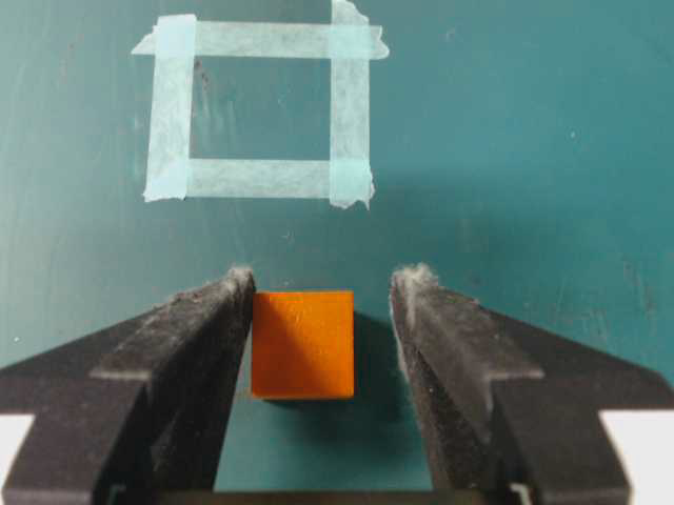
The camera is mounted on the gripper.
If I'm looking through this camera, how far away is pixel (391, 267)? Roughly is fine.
19 cm

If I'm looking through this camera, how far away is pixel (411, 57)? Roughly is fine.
21 cm

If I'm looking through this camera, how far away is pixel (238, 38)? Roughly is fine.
21 cm

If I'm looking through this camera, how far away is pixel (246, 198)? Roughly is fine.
20 cm

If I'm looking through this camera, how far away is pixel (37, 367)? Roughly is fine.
9 cm

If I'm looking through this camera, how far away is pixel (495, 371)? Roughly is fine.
10 cm

